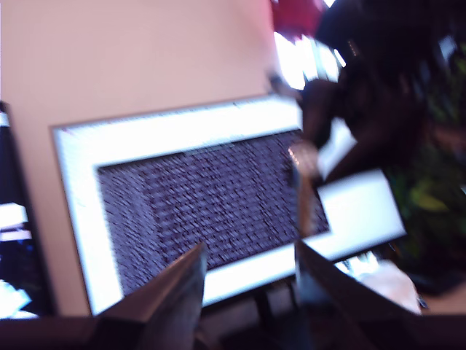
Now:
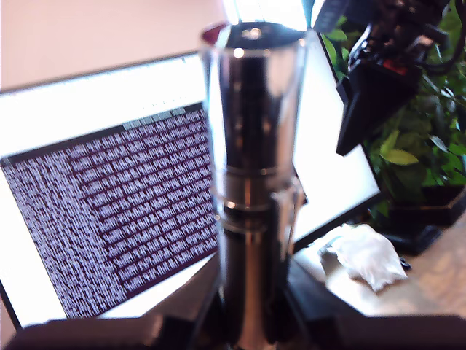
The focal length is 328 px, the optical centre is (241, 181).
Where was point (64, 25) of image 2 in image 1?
[151, 73]
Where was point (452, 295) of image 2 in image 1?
hidden
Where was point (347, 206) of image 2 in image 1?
[369, 240]
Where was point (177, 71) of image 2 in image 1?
[229, 113]
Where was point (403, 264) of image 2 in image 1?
[421, 304]
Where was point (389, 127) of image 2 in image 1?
[422, 174]
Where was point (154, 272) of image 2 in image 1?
hidden
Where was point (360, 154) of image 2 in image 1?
[386, 195]
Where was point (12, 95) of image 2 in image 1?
[109, 123]
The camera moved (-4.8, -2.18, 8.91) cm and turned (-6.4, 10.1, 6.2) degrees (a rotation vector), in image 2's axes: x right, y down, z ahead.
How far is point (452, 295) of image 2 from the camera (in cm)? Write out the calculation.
In image 1: hidden, so can't triangulate
Estimated depth: about 45.6 cm
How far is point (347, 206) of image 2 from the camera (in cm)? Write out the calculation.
In image 1: (369, 240)
Lens distortion: small
Without the rotation = (369, 240) rotated by (6.4, -10.1, -6.2) degrees = (308, 190)
Parallax in x = 308 - 347 = -39 px
Pixels from centre = 308 - 241 = 67 px
Depth = (focal length * move right - pixels from centre * move ahead) / parallax = (328 * (-4.8) - 67 * 8.91) / (-39) = (-1574.4 - 596.97) / (-39) = -2171.37 / (-39) = 55.7 cm
